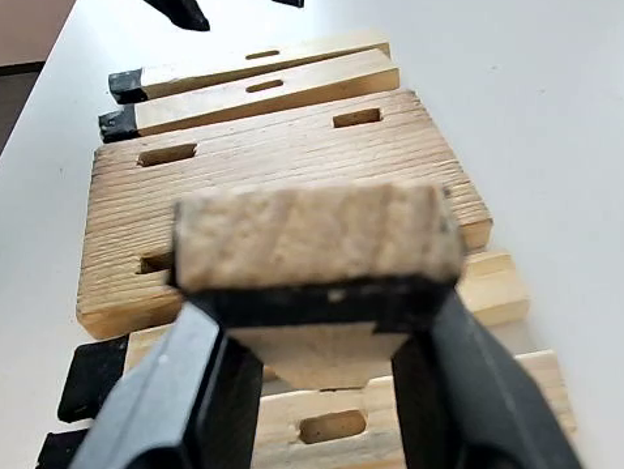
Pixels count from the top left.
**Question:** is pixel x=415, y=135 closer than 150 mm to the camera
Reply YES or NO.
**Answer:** NO.

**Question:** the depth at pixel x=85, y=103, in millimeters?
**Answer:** 363

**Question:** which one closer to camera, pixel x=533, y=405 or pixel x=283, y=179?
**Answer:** pixel x=533, y=405

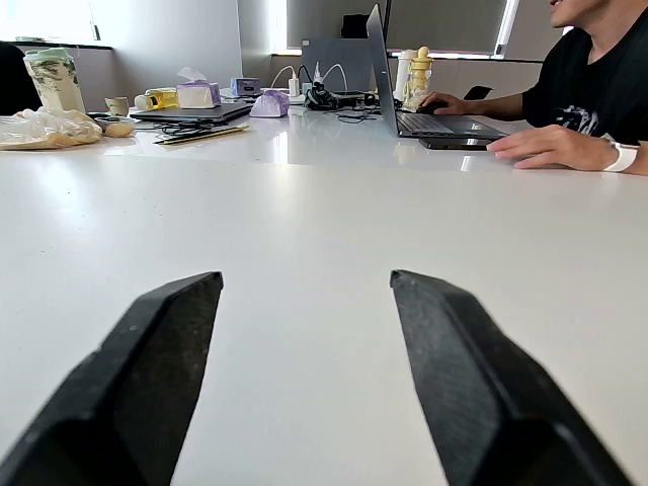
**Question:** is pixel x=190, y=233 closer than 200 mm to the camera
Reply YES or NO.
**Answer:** NO.

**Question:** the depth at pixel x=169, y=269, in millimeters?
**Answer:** 221

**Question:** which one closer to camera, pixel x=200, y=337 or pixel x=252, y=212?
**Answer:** pixel x=200, y=337

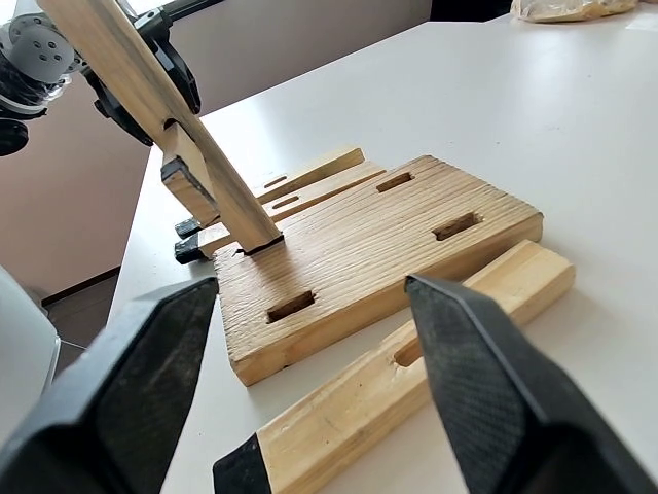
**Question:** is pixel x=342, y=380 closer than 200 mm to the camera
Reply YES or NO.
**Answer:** YES.

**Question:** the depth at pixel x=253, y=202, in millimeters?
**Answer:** 238

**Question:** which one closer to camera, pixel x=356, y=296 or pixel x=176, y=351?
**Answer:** pixel x=176, y=351

